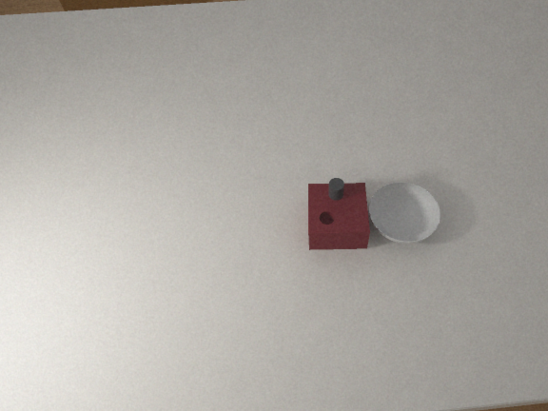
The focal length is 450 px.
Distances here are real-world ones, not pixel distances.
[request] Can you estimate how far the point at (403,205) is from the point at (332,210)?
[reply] 0.150m
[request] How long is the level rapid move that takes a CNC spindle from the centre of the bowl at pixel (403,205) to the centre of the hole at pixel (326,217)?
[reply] 0.139m
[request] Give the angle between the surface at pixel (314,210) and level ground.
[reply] 1 degree
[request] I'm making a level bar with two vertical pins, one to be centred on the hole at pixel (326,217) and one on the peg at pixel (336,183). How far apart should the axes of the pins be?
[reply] 0.050m
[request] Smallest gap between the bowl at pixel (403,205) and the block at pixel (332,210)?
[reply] 0.005m
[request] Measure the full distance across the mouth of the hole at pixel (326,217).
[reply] 0.025m
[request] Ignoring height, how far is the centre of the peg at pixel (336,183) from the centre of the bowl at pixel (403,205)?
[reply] 0.120m
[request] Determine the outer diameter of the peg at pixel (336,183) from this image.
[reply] 0.026m
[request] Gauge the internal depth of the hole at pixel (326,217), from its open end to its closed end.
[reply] 0.015m
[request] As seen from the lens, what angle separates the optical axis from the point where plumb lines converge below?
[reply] 34 degrees
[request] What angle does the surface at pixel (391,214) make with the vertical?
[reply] 90 degrees
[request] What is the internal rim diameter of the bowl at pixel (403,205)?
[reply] 0.121m
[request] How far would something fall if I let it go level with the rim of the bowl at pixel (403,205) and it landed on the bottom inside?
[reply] 0.029m
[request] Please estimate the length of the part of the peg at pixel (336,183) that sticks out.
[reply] 0.030m
